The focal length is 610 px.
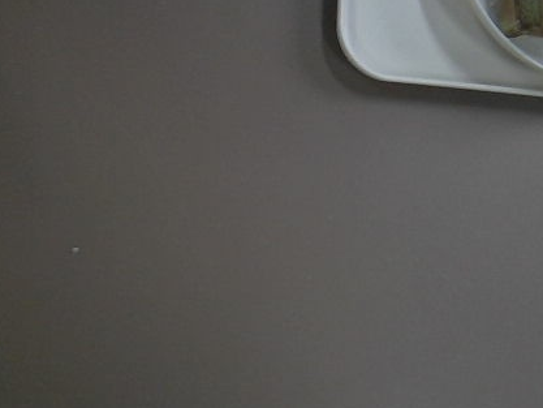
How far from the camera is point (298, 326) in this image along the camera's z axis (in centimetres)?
37.1

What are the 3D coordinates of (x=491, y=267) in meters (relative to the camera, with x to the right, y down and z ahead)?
(0.144, 0.042, 0.402)

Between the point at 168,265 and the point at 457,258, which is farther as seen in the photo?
the point at 457,258

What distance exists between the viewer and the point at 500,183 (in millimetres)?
405

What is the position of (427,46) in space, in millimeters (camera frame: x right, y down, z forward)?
(101, -102, 390)

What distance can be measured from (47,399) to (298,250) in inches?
6.50

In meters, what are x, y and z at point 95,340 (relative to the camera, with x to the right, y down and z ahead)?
(-0.099, 0.077, 0.344)

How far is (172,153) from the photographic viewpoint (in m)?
0.35

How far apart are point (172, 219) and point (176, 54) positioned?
9.8 centimetres

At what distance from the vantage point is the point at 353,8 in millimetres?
379

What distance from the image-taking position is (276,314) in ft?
1.21

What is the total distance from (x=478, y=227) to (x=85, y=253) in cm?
24.8

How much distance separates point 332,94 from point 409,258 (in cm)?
11.5

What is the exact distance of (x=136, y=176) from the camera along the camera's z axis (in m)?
0.35

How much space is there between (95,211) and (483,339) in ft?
0.85

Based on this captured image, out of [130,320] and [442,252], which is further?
[442,252]

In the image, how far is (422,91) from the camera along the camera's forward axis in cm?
39.3

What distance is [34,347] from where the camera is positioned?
33.7 centimetres

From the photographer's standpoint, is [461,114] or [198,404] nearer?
[198,404]

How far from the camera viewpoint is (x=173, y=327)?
354 millimetres

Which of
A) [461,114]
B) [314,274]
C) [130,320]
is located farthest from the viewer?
[461,114]

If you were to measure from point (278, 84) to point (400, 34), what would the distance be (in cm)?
8.8

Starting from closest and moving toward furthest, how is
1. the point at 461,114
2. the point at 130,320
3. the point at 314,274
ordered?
the point at 130,320
the point at 314,274
the point at 461,114
